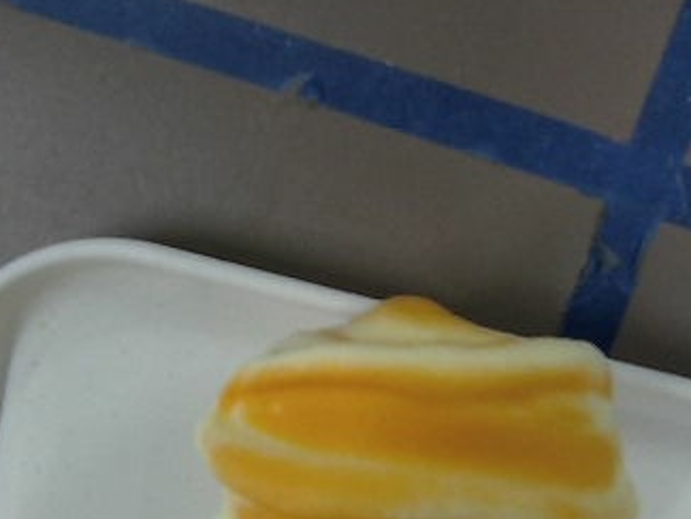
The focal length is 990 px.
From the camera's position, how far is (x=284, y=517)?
141 millimetres

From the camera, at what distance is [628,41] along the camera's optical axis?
0.558ft

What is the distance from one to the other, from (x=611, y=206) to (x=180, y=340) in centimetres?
8.0

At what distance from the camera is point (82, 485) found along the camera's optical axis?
0.603 ft

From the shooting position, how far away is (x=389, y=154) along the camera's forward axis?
0.573 feet

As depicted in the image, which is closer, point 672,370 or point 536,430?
point 536,430

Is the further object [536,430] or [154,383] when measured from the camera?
[154,383]

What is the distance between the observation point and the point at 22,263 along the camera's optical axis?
0.550 ft

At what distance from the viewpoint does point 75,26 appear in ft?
0.574

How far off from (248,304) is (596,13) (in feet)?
0.253

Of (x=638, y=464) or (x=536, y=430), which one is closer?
(x=536, y=430)

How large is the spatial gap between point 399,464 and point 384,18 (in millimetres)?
77

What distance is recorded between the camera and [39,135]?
0.583 ft

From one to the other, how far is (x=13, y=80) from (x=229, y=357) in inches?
2.44

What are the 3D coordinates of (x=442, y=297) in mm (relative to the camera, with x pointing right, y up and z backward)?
(17, -7, -177)

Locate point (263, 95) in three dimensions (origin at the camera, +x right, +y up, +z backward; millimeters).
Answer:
(-14, 28, -174)

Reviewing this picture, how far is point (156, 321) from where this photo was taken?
0.178 meters

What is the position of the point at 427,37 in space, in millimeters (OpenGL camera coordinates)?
(14, 37, -172)

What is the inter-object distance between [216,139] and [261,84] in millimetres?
12

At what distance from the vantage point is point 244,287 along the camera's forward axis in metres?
0.172

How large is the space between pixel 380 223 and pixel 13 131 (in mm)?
68
